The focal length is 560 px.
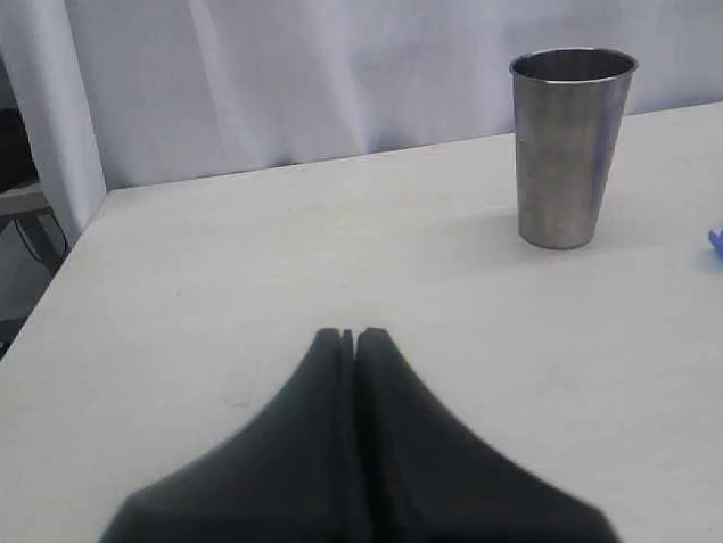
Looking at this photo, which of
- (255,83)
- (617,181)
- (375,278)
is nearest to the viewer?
(375,278)

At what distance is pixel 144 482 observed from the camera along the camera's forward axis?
329mm

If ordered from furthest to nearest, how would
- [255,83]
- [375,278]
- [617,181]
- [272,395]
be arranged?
[255,83], [617,181], [375,278], [272,395]

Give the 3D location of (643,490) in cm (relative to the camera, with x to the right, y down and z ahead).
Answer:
(14.1, 10.9, 28.9)

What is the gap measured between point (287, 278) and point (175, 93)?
28.6 cm

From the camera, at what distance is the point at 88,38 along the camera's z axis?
0.576m

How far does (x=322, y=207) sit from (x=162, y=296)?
18.2 cm

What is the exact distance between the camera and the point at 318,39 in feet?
1.982

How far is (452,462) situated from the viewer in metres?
0.068

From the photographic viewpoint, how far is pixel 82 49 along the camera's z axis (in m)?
0.581

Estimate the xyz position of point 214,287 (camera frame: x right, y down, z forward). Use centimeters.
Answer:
(-12.5, 1.3, 48.0)

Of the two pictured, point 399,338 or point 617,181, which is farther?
point 617,181

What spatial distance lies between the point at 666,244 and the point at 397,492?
45.8 centimetres

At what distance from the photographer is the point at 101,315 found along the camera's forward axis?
46.7cm

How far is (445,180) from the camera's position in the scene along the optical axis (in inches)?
23.16

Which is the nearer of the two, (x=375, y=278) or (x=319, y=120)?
(x=375, y=278)

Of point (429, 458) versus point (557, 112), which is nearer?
point (429, 458)

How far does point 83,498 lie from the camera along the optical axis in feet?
1.066

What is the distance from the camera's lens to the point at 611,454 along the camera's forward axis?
30.7 centimetres

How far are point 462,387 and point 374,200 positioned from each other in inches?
10.48

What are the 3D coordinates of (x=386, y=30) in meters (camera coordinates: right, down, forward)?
(0.027, -0.265, 0.606)

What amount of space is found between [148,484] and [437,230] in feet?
1.012

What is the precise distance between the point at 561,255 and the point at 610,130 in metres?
0.104
